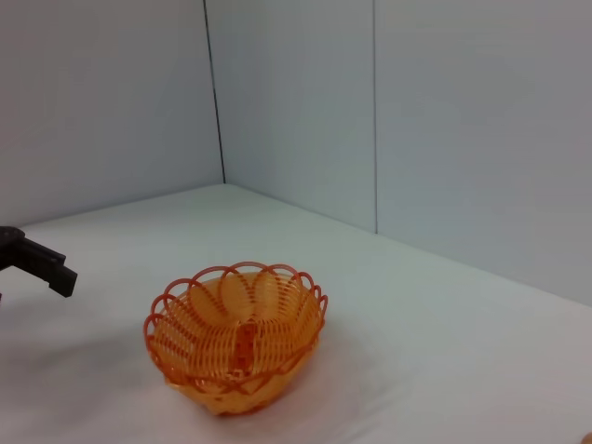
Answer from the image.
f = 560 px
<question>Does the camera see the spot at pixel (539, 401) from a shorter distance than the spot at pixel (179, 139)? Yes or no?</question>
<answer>Yes</answer>
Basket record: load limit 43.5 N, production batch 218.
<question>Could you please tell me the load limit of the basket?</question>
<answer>The basket's load limit is 43.5 N.</answer>
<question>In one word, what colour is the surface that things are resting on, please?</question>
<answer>White</answer>
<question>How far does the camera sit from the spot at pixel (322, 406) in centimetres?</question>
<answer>37.9cm</answer>
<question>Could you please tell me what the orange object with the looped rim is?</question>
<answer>A woven basket</answer>
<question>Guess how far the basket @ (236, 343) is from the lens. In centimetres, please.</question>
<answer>42.2cm</answer>
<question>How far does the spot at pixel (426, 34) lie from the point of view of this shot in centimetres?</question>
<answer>54.4cm</answer>
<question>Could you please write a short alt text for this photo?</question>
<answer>An orange woven basket with a looped rim sits on a white surface beside pale panels.</answer>
